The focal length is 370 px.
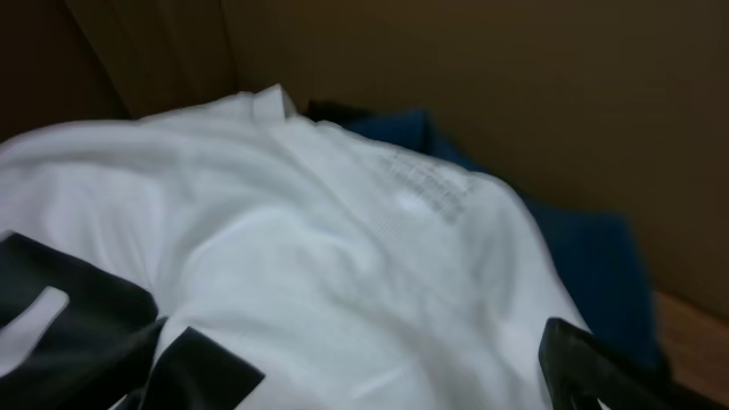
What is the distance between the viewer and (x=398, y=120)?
20.3cm

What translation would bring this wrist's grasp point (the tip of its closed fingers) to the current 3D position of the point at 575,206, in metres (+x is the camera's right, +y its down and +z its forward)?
(0.138, -0.033, 0.143)

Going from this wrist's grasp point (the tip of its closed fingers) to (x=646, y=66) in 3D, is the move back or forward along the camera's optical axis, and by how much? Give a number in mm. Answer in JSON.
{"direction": "forward", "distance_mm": 69}

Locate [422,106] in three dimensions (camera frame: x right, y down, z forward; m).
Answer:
(0.040, -0.070, 0.259)

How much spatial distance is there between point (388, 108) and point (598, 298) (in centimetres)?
18.8

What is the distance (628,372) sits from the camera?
0.066m

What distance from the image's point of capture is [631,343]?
142 millimetres

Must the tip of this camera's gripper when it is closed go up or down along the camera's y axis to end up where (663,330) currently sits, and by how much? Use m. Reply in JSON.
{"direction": "down", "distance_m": 0.044}

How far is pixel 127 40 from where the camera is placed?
288 millimetres

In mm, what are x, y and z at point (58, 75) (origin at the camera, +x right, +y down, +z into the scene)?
(-223, -95, 266)

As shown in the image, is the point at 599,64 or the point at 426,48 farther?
the point at 426,48

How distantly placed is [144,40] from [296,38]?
12.6 cm

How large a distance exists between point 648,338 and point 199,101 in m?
0.387

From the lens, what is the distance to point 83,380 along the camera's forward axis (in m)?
0.063

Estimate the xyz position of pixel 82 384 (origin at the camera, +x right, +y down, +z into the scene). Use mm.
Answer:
(-48, 31, 63)

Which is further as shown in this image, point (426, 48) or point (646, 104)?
point (426, 48)

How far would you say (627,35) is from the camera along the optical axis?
160 millimetres

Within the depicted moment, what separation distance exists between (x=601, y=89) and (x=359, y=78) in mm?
160

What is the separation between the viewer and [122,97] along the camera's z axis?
30.7 cm

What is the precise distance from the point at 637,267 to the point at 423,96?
0.524 feet

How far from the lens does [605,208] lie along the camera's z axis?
22.7cm

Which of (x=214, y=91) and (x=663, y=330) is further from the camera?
(x=214, y=91)

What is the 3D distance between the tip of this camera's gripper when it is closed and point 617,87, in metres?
0.173

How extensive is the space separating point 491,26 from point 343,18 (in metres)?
0.103

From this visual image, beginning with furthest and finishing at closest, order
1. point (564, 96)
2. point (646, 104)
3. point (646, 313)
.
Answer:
point (564, 96) → point (646, 104) → point (646, 313)

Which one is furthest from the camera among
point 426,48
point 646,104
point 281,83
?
point 281,83

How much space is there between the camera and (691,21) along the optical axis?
14.5 cm
